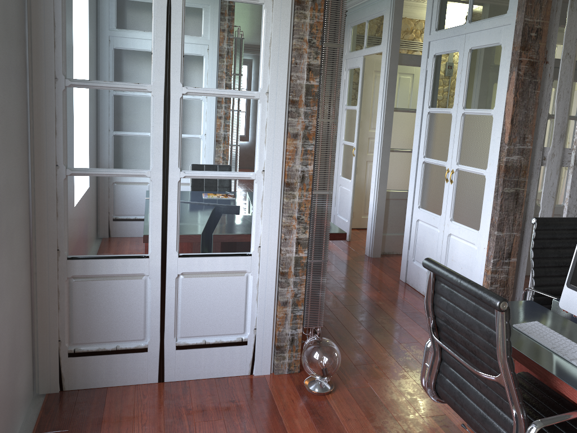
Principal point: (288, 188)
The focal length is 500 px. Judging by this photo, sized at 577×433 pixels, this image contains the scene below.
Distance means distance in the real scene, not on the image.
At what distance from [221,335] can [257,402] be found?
0.41 m

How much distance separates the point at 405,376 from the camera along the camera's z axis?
2985 mm

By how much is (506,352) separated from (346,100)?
496 cm

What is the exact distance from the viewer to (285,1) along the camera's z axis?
2580mm

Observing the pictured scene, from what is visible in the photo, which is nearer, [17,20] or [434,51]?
[17,20]

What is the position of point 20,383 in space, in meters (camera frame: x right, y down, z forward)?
(-1.25, 0.91, 2.32)

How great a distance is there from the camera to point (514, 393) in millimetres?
1498

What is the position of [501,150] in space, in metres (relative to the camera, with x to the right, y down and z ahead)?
(1.28, -0.23, 3.00)

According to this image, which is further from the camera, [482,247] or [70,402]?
[482,247]

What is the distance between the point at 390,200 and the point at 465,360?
378cm

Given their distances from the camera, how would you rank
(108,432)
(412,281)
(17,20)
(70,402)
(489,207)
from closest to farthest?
(17,20)
(108,432)
(70,402)
(489,207)
(412,281)

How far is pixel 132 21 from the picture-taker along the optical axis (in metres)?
2.43

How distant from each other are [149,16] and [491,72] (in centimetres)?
239

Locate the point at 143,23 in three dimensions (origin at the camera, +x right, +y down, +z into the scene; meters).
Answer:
(-0.71, -0.81, 2.45)

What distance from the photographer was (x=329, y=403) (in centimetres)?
266

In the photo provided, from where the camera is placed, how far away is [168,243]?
8.67 feet

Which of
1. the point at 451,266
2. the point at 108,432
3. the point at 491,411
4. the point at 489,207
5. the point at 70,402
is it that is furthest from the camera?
the point at 451,266

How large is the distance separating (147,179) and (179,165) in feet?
0.58

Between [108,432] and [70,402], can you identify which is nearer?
[108,432]

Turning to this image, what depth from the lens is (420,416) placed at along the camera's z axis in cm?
259

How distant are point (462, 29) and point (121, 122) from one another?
107 inches

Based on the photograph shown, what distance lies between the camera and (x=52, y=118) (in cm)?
239

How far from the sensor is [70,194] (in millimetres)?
2490
